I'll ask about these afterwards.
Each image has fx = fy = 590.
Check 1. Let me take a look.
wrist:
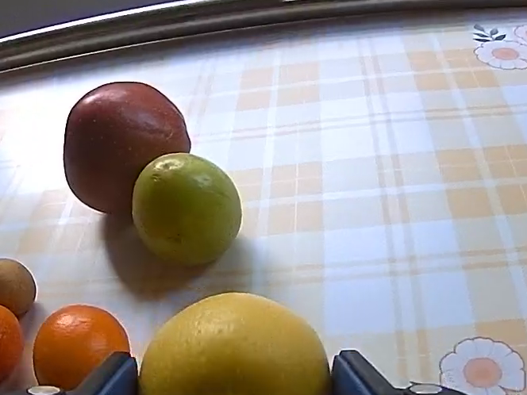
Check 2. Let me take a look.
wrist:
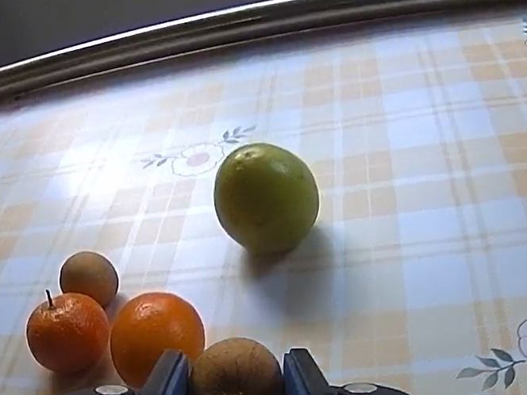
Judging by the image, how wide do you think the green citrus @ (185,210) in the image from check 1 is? For the green citrus @ (185,210) in the image from check 1, the width is 4.5 cm.
